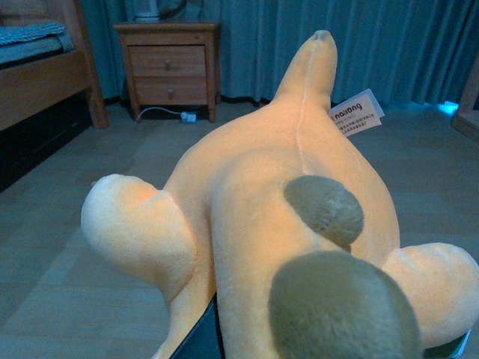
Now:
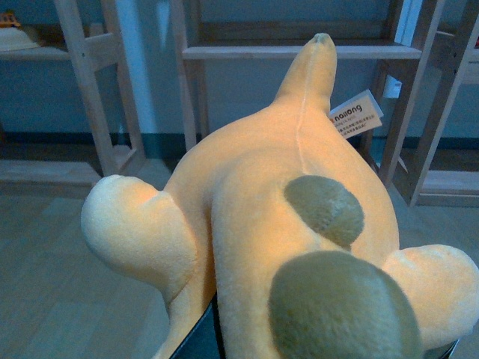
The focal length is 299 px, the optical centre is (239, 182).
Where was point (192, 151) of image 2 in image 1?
[192, 150]
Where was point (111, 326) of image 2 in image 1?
[111, 326]
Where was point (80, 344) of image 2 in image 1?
[80, 344]
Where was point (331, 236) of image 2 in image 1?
on the gripper
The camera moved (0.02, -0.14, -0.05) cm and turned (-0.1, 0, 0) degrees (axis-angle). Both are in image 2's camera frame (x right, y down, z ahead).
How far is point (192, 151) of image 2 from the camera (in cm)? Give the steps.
Match in image 1: (192, 150)
Lens distortion: small
With the camera's turn undone = (192, 150) rotated by (0.1, 0, 0) degrees = (192, 149)
Shift in y = 149 - 151 = -2 px, too small to triangulate
Depth ~ 14.0 cm
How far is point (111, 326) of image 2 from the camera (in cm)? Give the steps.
Match in image 1: (111, 326)
Lens distortion: small
With the camera's turn undone = (111, 326) rotated by (0.1, 0, 0) degrees = (111, 325)
Shift in y = 325 - 326 = -1 px, too small to triangulate
Depth ~ 64.7 cm
